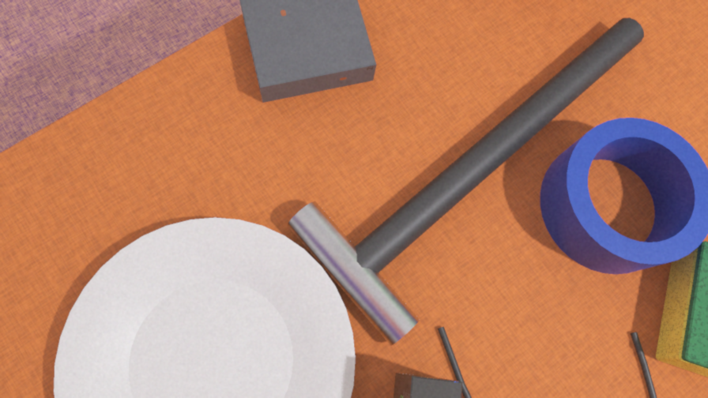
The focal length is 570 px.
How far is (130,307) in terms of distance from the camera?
0.383 m

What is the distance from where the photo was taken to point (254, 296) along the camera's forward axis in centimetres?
39.5

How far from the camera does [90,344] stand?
1.216 ft

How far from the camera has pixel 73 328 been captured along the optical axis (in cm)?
36.8

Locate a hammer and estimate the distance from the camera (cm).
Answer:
(448,189), 40.4 cm

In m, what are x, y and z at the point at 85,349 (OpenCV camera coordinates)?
(-0.175, 0.098, 0.369)

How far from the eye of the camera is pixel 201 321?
1.274 ft

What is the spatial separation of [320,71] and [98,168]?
17.9cm

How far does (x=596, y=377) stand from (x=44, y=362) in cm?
38.0

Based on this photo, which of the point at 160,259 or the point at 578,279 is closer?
the point at 160,259

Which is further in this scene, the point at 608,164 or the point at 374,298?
the point at 608,164

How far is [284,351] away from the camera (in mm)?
387

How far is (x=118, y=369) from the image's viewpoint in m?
0.374

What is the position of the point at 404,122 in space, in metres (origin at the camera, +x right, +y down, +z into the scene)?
(0.039, -0.060, 0.443)

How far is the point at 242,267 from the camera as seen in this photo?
0.396m

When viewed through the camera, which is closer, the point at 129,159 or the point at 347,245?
the point at 347,245

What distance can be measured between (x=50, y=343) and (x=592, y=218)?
376mm

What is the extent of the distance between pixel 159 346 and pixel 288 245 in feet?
0.361
